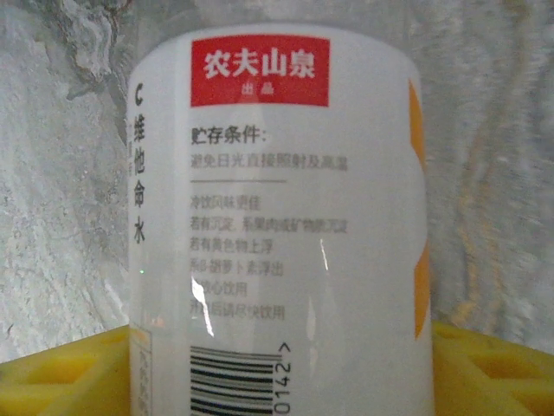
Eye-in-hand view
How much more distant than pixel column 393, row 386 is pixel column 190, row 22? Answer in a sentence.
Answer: The gap is 7.2 centimetres.
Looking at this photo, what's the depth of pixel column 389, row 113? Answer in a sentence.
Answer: It's 6.1 centimetres away.
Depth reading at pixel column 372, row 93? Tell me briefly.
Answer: Depth: 6.0 centimetres.
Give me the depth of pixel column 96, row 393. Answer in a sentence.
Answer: Its depth is about 6.2 centimetres.
